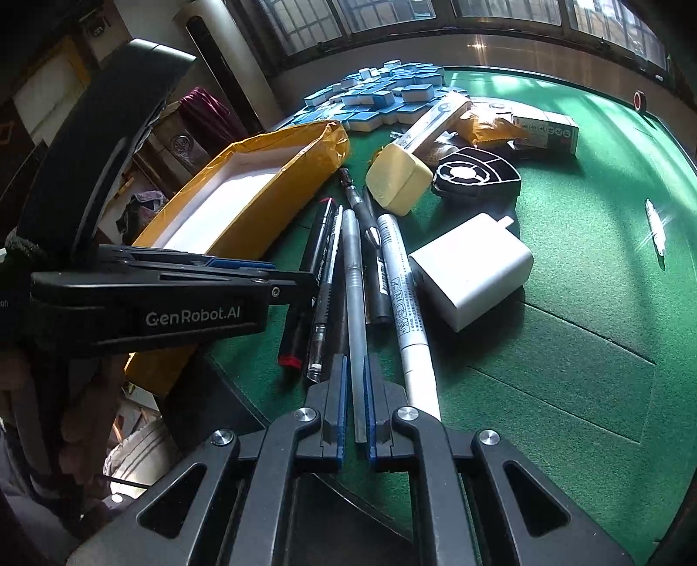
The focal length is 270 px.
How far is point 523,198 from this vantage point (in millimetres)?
171

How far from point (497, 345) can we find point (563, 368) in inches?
1.62

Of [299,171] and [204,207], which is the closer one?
[299,171]

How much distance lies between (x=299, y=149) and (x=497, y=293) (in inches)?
11.97

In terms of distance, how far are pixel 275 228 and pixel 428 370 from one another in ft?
0.57

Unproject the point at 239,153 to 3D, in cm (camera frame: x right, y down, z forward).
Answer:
(-18.1, -23.1, 36.4)

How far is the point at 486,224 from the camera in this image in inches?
5.24

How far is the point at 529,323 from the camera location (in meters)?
0.12

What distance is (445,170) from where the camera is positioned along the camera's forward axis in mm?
174

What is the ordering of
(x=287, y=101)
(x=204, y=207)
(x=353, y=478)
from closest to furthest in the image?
(x=353, y=478) → (x=204, y=207) → (x=287, y=101)

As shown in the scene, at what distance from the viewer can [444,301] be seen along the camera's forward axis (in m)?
0.12

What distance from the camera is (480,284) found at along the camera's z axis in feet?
0.38

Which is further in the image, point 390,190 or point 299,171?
point 299,171

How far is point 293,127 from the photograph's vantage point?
297 millimetres

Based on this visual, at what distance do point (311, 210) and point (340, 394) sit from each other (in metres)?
0.19

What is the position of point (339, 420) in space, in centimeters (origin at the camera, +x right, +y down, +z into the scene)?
(-0.4, 4.0, 7.9)

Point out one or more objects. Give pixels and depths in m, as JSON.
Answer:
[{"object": "white marker", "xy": [403, 295], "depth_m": 0.142}, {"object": "grey pen", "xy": [354, 265], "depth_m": 0.161}]

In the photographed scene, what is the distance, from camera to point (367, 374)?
0.349 feet
